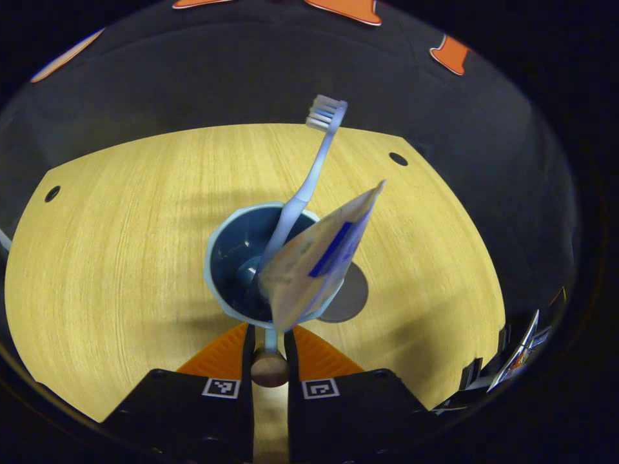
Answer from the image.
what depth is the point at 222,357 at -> Around 0.084 m.
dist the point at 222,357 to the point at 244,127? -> I get 0.476 m.
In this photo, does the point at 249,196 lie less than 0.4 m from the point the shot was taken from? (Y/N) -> Y
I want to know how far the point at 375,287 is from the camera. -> Its depth is about 0.277 m.
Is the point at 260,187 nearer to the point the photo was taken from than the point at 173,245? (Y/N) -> N
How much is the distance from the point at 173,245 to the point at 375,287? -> Roughly 0.290 m in a straight line.
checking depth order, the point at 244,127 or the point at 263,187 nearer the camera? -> Going with the point at 263,187.
